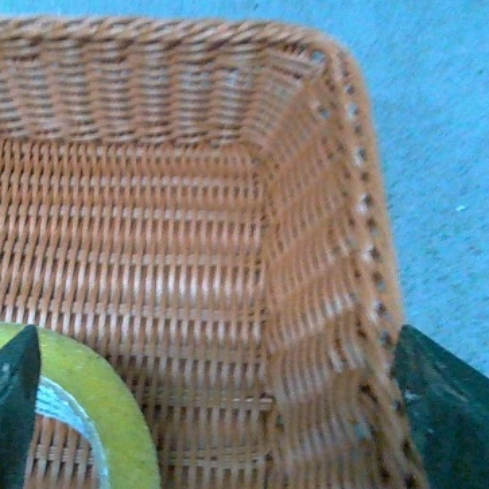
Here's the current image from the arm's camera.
Are my fingertips within 11 cm of the tape?
yep
